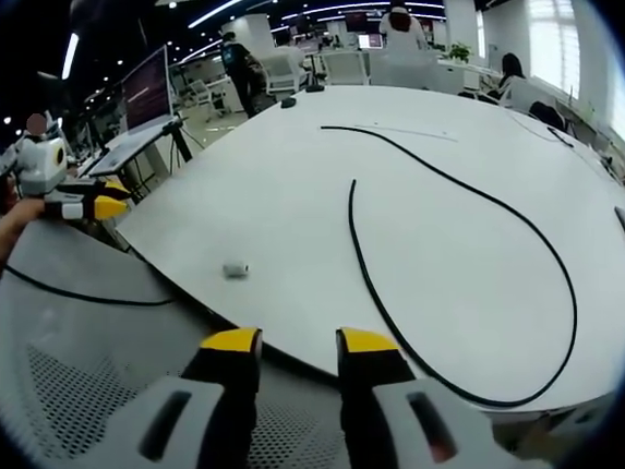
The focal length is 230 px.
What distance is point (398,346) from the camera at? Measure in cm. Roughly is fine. 20 cm
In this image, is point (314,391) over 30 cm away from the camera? no
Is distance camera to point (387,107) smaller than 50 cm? no
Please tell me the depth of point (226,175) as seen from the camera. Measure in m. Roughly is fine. 0.51 m
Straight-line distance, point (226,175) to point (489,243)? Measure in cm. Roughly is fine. 55 cm
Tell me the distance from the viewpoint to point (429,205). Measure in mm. 333 mm
